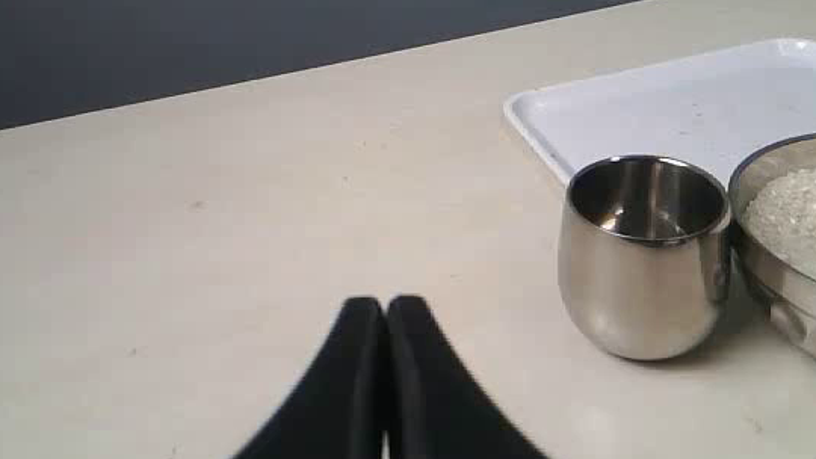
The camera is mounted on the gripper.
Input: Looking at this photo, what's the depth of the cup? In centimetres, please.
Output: 32.4
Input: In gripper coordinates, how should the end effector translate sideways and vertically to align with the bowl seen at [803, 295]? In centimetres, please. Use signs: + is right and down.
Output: (18.1, 9.7)
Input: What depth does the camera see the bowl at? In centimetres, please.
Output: 32.1
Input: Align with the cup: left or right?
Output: right
